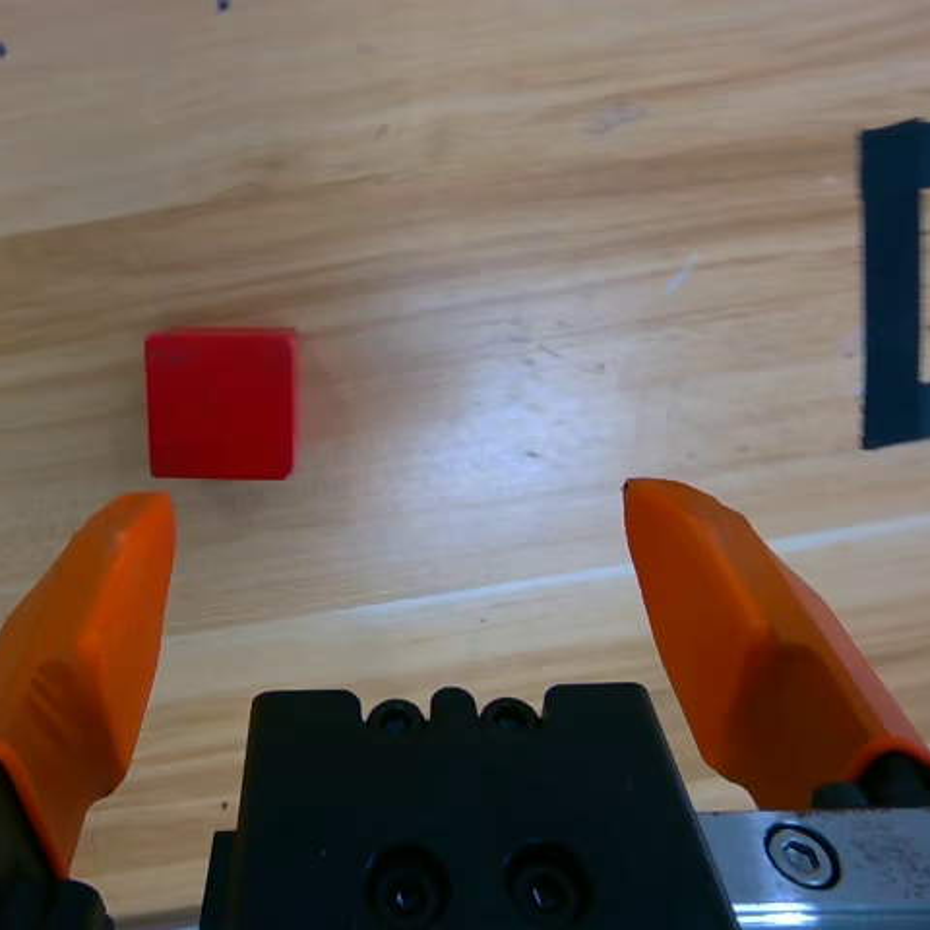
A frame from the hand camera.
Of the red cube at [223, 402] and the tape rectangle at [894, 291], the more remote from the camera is the tape rectangle.
